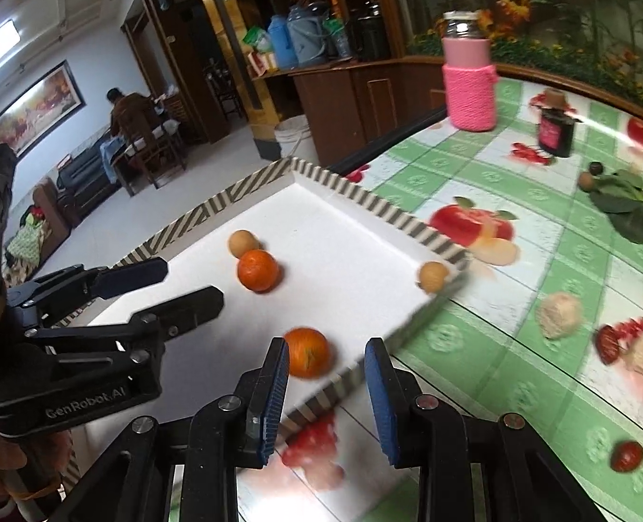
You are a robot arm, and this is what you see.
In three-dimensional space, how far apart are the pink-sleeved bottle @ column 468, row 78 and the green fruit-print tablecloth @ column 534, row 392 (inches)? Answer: 15.1
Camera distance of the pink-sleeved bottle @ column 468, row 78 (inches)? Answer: 12.2
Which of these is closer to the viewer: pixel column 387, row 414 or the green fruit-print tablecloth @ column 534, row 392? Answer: pixel column 387, row 414
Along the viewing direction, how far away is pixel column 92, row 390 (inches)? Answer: 2.7
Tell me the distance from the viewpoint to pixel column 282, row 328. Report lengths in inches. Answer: 8.1
